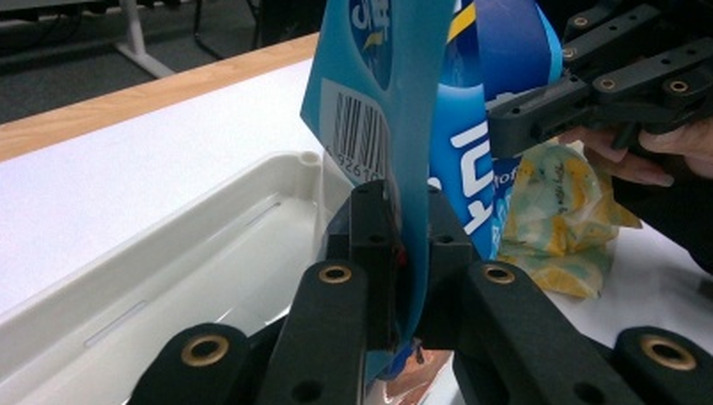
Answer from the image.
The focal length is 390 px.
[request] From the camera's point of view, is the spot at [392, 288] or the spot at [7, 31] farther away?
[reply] The spot at [7, 31].
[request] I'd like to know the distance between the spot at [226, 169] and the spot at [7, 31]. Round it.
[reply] 199 cm.
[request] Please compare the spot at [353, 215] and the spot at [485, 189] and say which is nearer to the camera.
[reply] The spot at [353, 215].
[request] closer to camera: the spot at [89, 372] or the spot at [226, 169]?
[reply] The spot at [89, 372].
